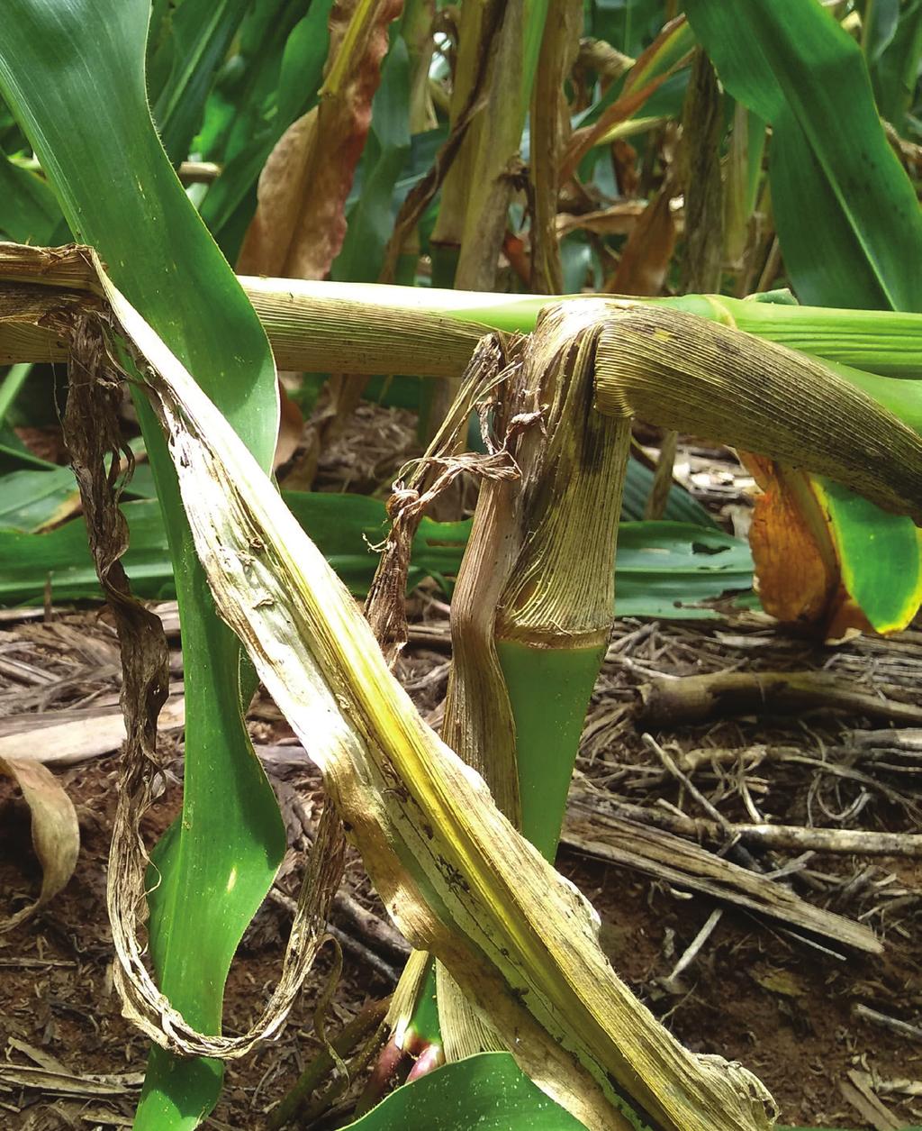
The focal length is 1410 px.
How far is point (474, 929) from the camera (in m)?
0.253
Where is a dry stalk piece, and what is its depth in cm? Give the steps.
Position in the image: (426, 803)
Edge pixels: (110, 294), (657, 1126)
Size in pixels = √((657 − 110)² + (1126 − 294)²) = 996 px
True size ≈ 17.9 cm
Distance = focal length × true size ÷ size in pixels = 1410 × 17.9 ÷ 996 = 25.3 cm
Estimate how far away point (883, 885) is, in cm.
41.7
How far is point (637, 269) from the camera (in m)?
0.654
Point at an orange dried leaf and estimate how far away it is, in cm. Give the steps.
Position in the image: (797, 552)
Edge pixels: (763, 457), (833, 638)
Size in pixels = √((833 − 763)² + (638 − 457)²) = 194 px
True size ≈ 7.0 cm
Distance = focal length × true size ÷ size in pixels = 1410 × 7.0 ÷ 194 = 50.9 cm
